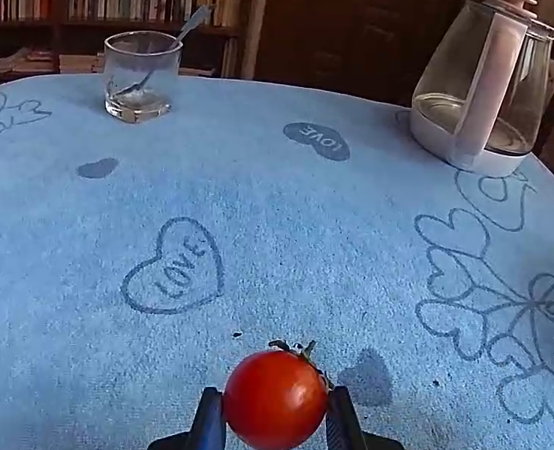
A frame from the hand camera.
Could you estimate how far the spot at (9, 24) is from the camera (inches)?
67.9
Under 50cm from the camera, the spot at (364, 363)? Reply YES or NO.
YES
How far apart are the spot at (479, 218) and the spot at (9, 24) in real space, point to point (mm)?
2153
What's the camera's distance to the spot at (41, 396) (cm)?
18.1
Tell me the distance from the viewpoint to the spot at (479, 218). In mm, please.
381
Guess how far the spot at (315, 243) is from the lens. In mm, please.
311
